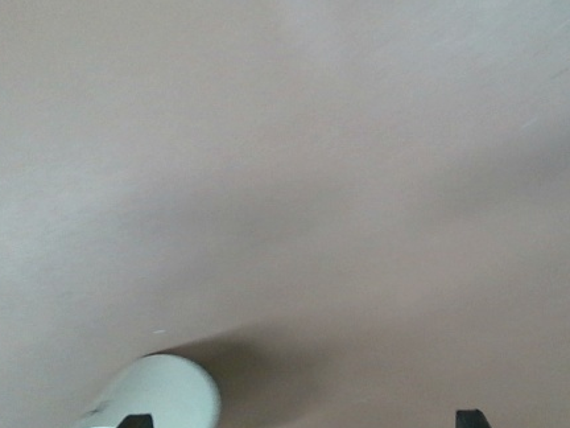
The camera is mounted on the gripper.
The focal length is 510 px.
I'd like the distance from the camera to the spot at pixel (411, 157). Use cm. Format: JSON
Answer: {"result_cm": 33.1}
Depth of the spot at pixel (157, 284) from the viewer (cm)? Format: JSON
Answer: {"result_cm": 37.1}
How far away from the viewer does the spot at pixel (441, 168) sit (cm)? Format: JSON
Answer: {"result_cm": 32.9}
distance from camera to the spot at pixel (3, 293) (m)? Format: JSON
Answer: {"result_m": 0.383}
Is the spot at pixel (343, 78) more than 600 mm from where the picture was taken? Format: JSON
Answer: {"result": false}
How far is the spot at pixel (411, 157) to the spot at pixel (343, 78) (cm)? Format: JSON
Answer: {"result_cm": 6.7}
